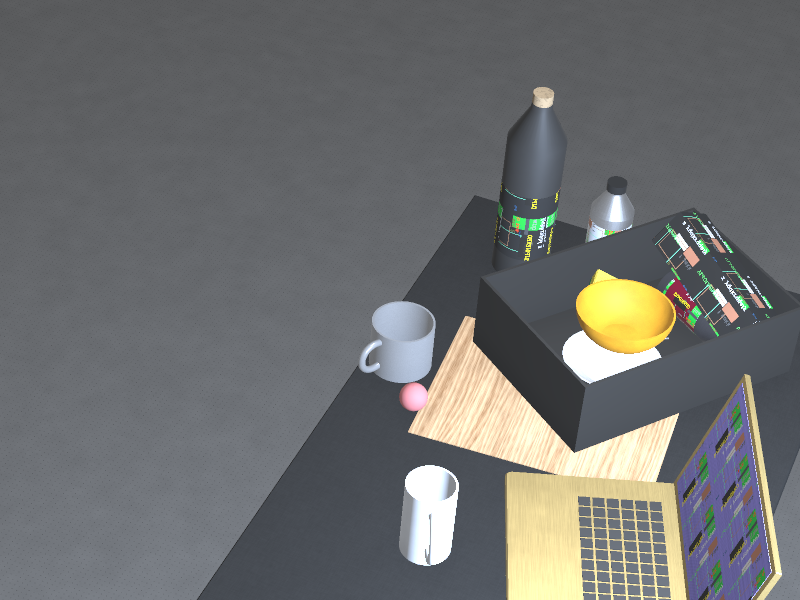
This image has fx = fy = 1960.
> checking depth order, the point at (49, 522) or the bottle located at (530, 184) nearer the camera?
the bottle located at (530, 184)
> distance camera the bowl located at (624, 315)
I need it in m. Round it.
2.8 m
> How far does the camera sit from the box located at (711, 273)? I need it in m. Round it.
2.8 m
